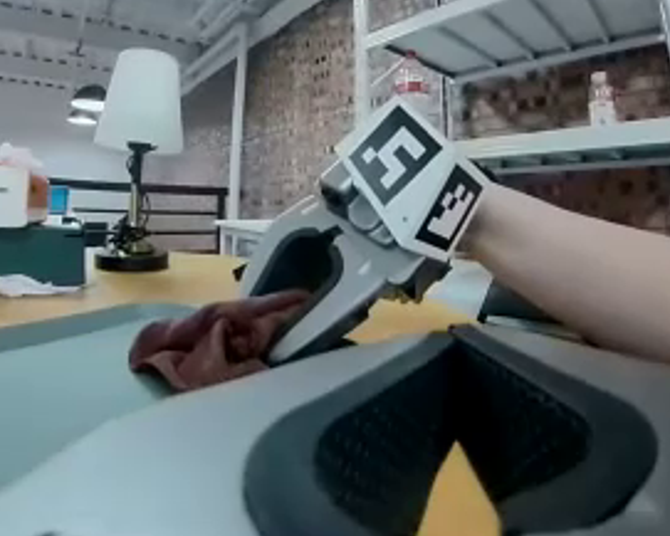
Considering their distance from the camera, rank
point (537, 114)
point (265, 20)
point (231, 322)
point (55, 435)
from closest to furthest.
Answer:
point (55, 435) → point (231, 322) → point (537, 114) → point (265, 20)

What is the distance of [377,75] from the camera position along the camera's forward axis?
5.718 feet

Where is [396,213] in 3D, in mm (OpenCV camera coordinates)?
(36, -31, 215)

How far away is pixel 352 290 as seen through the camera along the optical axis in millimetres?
248

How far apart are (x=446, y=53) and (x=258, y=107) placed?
212.6 cm

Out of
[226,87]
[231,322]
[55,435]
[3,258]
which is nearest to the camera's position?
[55,435]

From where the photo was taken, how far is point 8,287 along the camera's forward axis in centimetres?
35.6

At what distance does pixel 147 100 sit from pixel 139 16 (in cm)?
388.6

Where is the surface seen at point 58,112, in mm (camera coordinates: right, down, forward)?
(-3323, -1653, 3506)

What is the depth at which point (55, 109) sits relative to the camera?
3.486m

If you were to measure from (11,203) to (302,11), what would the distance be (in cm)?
275.6

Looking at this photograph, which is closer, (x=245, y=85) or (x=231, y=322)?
(x=231, y=322)

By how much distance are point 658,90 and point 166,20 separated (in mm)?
4264

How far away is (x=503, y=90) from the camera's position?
130.0 cm

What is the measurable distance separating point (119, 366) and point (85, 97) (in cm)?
357.1

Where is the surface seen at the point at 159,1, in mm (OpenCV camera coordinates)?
(-1834, -2637, 2905)

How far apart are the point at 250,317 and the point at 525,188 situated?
1372 mm

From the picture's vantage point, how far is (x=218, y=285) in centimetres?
56.3

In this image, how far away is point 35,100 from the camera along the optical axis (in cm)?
333.0

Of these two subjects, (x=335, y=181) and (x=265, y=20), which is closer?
(x=335, y=181)

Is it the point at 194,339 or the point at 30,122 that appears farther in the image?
the point at 30,122

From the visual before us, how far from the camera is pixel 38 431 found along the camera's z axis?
0.170 meters

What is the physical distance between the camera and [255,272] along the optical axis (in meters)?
0.280
